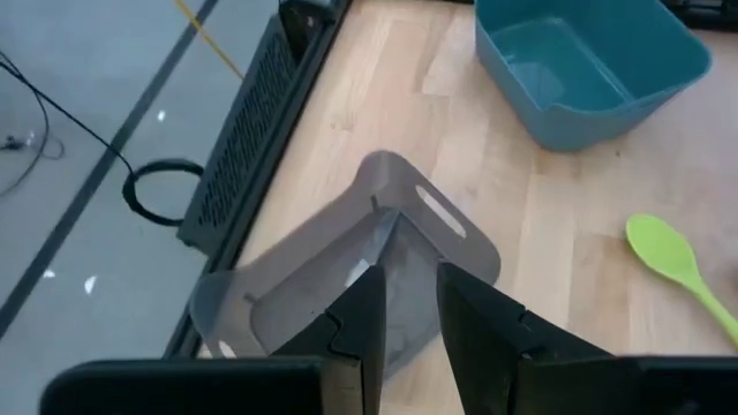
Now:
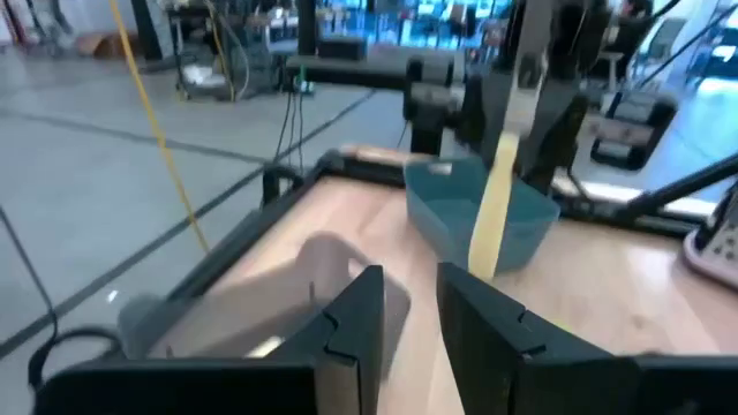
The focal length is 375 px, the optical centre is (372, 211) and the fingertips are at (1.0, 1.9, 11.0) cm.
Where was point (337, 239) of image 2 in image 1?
[397, 155]
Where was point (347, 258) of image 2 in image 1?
[413, 184]
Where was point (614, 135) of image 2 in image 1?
out of view
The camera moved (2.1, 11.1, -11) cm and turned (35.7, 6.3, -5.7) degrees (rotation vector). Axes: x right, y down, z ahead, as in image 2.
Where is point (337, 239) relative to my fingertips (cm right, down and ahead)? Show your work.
In image 1: (397, 155)
Lens distortion: small
With the camera's turn undone = (397, 155) rotated by (-35.7, -6.3, 5.7) degrees = (348, 404)
Disparity in y = 404 - 239 = 165 px
Pixels from centre = 404 - 211 = 193 px
Depth = (focal length * move down - pixels from centre * move ahead) / disparity = (375 * 11.1 - 193 * (-11)) / 165 = (4162.5 - (-2123)) / 165 = 6285.5 / 165 = 38.1 cm
Right of the camera = (x - centre x) * depth / focal length = (337 - 372) * 38.1 / 375 = -3.6 cm
Down from the camera = (y - centre y) * depth / focal length = (239 - 211) * 38.1 / 375 = 2.8 cm
From the fingertips = (right, down, depth) - fingertips = (-3.6, 2.8, 38.1) - (1.0, 1.9, 11.0) = (-4.6, 0.9, 27.1) cm
Between the fingers? no
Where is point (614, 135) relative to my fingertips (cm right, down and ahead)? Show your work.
In image 1: out of view, so can't triangulate
Depth ~ 26.6 cm
Right of the camera ~ 17.4 cm
Down from the camera ~ -5.5 cm
From the fingertips = (right, down, depth) - fingertips = (17.4, -5.5, 26.6) - (1.0, 1.9, 11.0) = (16.4, -7.4, 15.6) cm
Between the fingers? no
